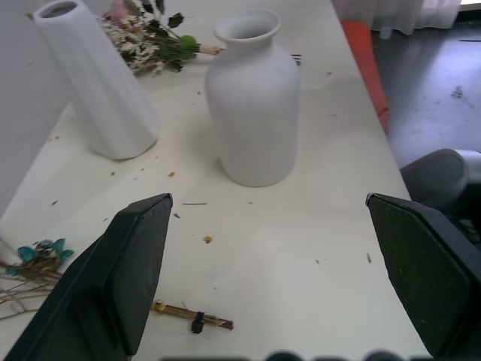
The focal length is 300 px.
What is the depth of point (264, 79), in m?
0.207
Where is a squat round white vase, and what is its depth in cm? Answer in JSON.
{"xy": [252, 80], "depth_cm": 20.7}
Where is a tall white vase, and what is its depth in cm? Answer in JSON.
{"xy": [119, 122], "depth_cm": 29.4}
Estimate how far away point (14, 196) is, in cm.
30.6
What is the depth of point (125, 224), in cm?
7.3
